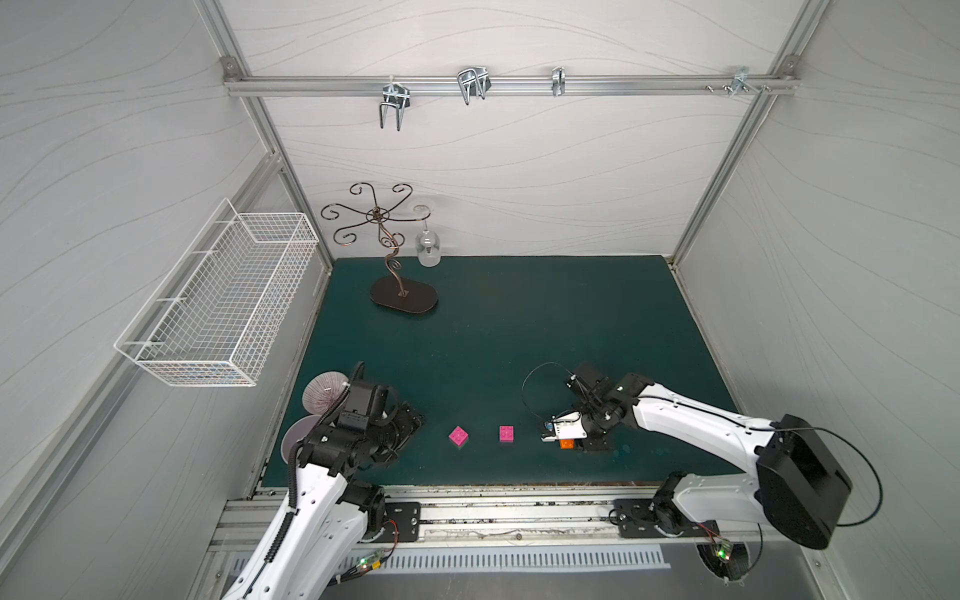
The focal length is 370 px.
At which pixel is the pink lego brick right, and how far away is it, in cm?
(506, 433), 85.1 cm
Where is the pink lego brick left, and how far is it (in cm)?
(459, 436), 82.8 cm
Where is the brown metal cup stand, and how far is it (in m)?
(395, 293), 1.116 m
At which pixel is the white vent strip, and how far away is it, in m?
(391, 560), 0.712 m
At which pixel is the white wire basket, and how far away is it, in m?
(215, 319), 0.692 m
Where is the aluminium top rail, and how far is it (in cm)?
(233, 86), 78.8 cm
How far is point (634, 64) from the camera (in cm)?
81.8
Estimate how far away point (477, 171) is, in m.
1.001
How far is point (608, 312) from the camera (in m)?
1.113
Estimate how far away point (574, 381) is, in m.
0.702
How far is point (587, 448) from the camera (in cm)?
72.4
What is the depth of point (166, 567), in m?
0.621
